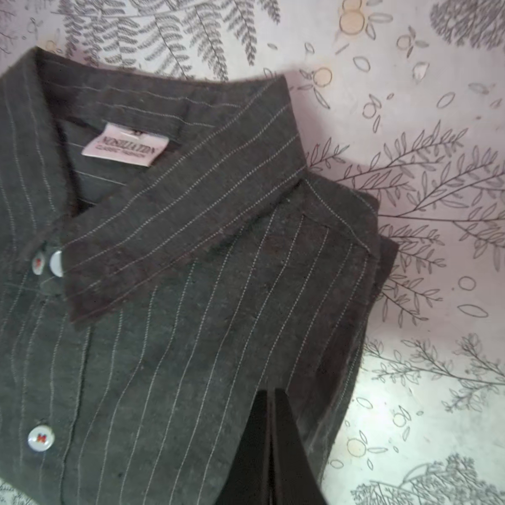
If the robot picked up the shirt near (229, 260), it would carry it to the white label by moving it to the left in the frame.
the on-screen vertical direction for getting the shirt near (229, 260) to the white label is up
With the collar as the reference, the white label lies to the left in the picture.
